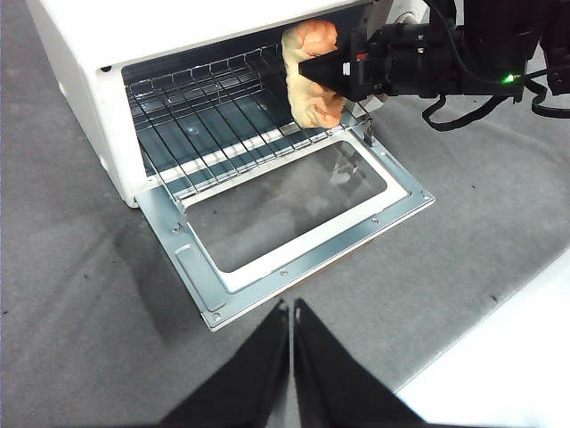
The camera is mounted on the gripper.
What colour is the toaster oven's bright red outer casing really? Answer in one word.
White
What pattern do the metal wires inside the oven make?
The wires form a grid of parallel bars with a few crossing them.
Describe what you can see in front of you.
A white toaster oven sits on a dark grey surface with its glass-panelled door folded down. A black robot arm at the upper right has its gripper at a golden-brown bread-like item by the oven's wire rack. A bright white area fills the lower right corner.
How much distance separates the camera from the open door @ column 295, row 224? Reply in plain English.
It's 0.466 m away.
